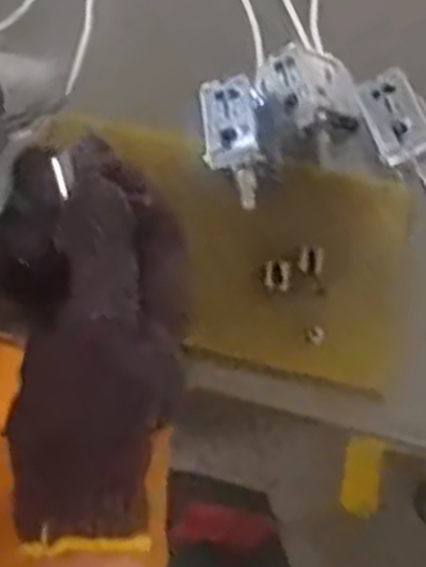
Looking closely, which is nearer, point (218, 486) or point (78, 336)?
point (78, 336)

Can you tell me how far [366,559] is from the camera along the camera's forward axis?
127.3cm

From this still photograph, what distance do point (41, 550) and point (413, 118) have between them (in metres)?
0.23

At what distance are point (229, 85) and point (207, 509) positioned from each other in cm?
88.2

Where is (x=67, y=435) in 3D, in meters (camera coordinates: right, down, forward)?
(-0.053, 0.054, 0.333)

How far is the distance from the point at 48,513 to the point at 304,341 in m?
0.14

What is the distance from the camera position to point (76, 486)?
12.90 inches

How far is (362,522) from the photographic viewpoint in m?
1.29

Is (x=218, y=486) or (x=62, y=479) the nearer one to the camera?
(x=62, y=479)

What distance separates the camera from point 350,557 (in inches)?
50.62

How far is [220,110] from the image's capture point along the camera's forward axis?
385 millimetres

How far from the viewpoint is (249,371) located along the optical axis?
41.2 centimetres

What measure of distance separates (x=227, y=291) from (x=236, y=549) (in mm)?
838

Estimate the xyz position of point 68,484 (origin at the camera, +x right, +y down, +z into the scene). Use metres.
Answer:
(-0.051, 0.070, 0.328)

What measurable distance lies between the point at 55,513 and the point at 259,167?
0.17m

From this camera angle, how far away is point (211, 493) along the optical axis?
47.14 inches

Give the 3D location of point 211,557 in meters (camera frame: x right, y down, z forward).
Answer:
(-0.004, 0.340, 1.186)

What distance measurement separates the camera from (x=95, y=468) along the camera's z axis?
328 millimetres

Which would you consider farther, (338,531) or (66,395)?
(338,531)

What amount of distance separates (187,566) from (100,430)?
2.958 feet

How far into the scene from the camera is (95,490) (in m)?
0.33
